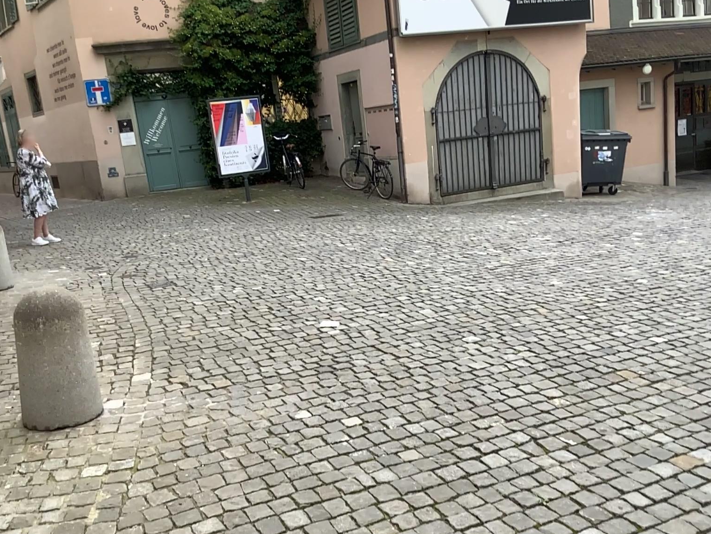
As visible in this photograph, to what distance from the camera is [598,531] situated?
8.38 ft

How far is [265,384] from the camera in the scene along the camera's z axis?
162 inches

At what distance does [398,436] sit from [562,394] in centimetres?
95

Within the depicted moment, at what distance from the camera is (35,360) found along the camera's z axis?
12.0 ft

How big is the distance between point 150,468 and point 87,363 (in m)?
0.85

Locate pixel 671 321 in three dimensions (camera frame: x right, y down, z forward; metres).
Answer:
(2.10, 0.36, 4.93)

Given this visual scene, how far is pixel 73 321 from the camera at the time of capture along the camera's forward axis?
3.73 m

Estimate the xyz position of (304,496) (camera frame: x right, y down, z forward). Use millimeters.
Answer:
(-201, 899, 2879)

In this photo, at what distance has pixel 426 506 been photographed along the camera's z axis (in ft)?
9.06

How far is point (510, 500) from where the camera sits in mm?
2787

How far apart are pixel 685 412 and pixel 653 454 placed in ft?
1.72

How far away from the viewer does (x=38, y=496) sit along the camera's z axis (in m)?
2.96

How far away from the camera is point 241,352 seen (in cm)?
466

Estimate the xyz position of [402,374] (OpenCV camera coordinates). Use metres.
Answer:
(0.26, 0.60, 4.16)

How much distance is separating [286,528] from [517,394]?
62.1 inches

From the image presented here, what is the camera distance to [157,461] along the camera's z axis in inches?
127
